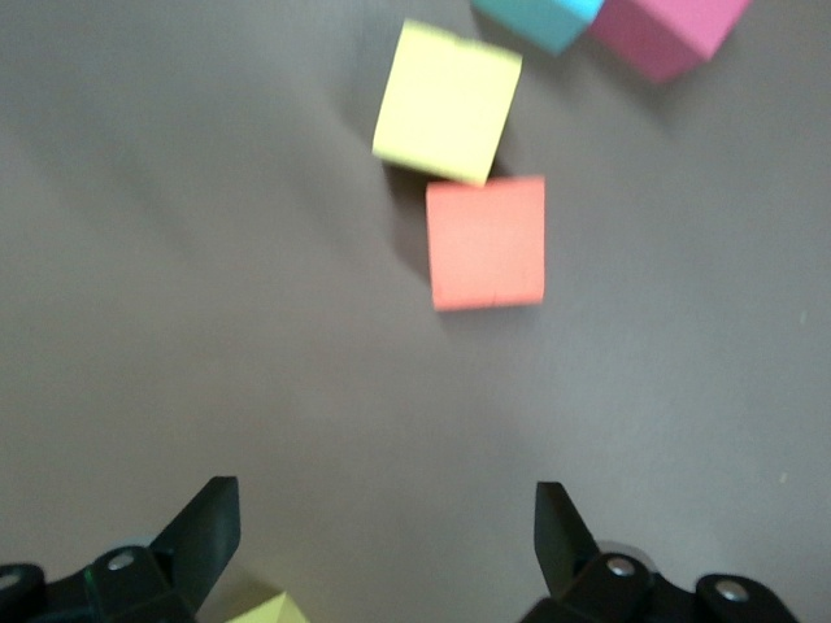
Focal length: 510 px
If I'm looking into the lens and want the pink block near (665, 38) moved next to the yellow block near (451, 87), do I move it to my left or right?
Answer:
right
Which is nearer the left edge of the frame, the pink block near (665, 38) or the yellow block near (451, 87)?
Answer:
the yellow block
